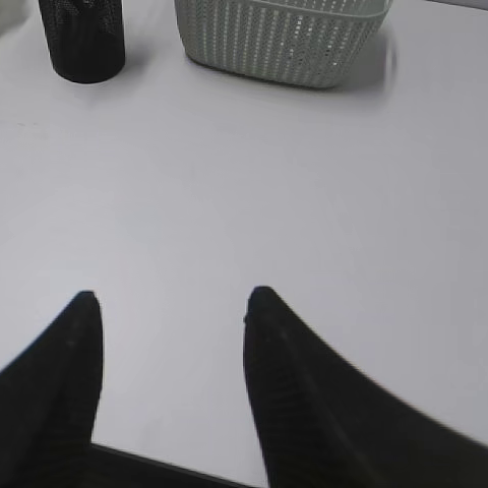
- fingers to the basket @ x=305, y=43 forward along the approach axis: 37.1 cm
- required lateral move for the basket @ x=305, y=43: Right
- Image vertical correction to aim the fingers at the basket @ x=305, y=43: Up
